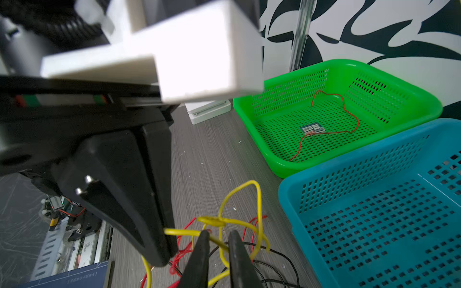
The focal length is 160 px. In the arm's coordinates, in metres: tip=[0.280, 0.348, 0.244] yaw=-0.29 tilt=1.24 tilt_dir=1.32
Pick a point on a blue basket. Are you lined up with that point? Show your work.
Blue basket: pixel (372, 207)
Going straight down, the gripper lands at: (240, 286)
Gap right in the picture ≈ 0.249 m
Gap up in the picture ≈ 0.103 m
Picture right, in the arm's axes = (cos(yaw), sin(yaw)) = (cos(-0.29), sin(-0.29)) = (0.958, -0.286)
Picture up, in the arm's axes = (-sin(yaw), cos(yaw)) = (0.286, 0.958)
Move = gap right * picture right + gap up * picture up = 0.249 * (0.958, -0.286) + 0.103 * (0.286, 0.958) = (0.268, 0.027) m
Goal = tip + move = (0.280, 0.348) + (0.268, 0.027) = (0.548, 0.375) m
Length of the move = sqrt(0.268^2 + 0.027^2) = 0.269 m
Lined up (within 0.02 m)? 0.269 >= 0.02, so no
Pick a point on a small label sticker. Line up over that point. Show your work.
Small label sticker: pixel (312, 128)
Going straight down, the gripper lands at: (240, 286)
Gap right in the picture ≈ 0.217 m
Gap up in the picture ≈ 0.303 m
Picture right, in the arm's axes = (cos(yaw), sin(yaw)) = (cos(-0.29), sin(-0.29)) = (0.958, -0.286)
Picture up, in the arm's axes = (-sin(yaw), cos(yaw)) = (0.286, 0.958)
Move = gap right * picture right + gap up * picture up = 0.217 * (0.958, -0.286) + 0.303 * (0.286, 0.958) = (0.295, 0.228) m
Goal = tip + move = (0.280, 0.348) + (0.295, 0.228) = (0.575, 0.576) m
Length of the move = sqrt(0.295^2 + 0.228^2) = 0.373 m
Lined up before the move (within 0.02 m)? 0.373 >= 0.02, so no
